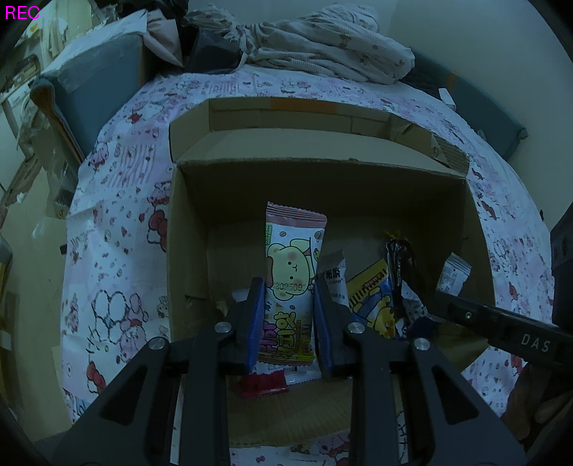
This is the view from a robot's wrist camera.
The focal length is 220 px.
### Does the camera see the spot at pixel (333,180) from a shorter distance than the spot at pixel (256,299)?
No

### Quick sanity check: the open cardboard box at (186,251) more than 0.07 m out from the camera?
Yes

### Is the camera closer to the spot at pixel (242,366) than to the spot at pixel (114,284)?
Yes

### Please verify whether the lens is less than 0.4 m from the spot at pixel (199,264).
Yes

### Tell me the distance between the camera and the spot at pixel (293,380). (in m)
About 0.174 m from the camera.

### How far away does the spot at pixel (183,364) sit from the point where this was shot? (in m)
Looks like 0.063 m.

